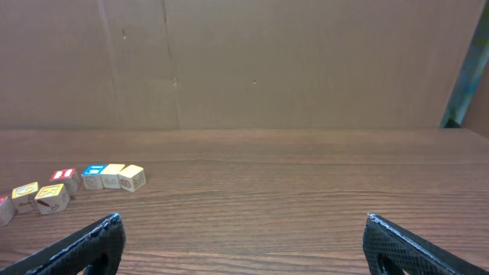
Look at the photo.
> how far is the pale block @ (53, 195) off the gripper centerline, left or right? Round it.
left: 0.27 m
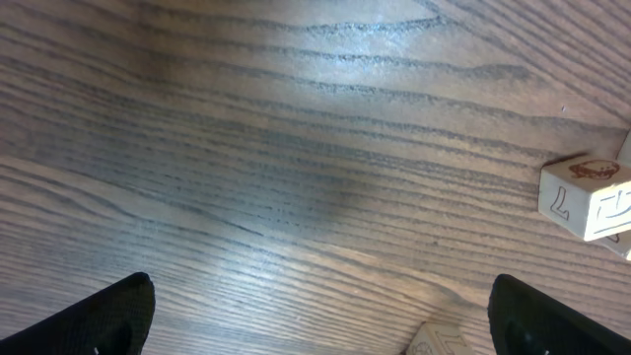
> how far is the pale block @ (586, 181) off the gripper centerline, left or right? Round it.
right: 0.13 m
